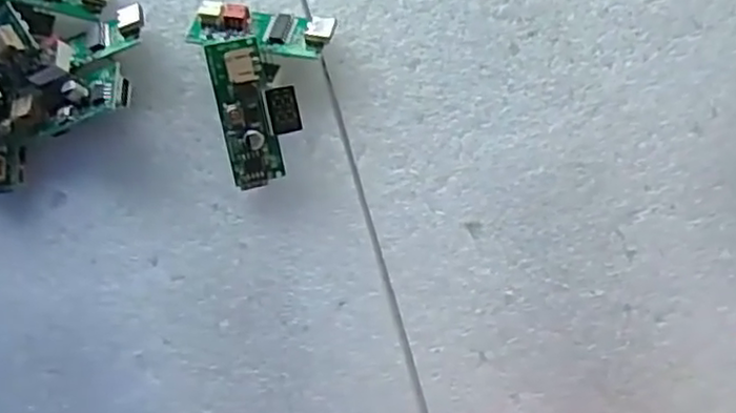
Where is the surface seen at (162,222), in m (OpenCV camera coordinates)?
(-0.059, 0.005, 0.198)

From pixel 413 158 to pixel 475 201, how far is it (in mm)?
21

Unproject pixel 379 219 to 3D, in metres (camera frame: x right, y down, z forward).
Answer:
(0.003, 0.004, 0.190)

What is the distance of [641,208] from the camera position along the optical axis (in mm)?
185

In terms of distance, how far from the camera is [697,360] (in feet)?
0.591

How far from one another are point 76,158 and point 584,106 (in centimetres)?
14.4

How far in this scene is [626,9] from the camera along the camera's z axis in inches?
7.44

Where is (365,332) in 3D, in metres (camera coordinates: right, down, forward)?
(-0.001, 0.035, 0.189)

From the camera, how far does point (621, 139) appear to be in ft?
0.612

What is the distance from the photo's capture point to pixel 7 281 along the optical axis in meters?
0.201

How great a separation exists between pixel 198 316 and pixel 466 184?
8.3 cm

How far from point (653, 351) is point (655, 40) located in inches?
3.25

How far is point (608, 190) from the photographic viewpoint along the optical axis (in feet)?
0.610

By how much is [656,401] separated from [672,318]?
0.073 ft

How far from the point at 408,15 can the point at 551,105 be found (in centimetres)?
4.6

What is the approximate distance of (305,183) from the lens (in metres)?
0.194

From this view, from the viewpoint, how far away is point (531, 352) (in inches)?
7.21

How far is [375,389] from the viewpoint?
0.187 m
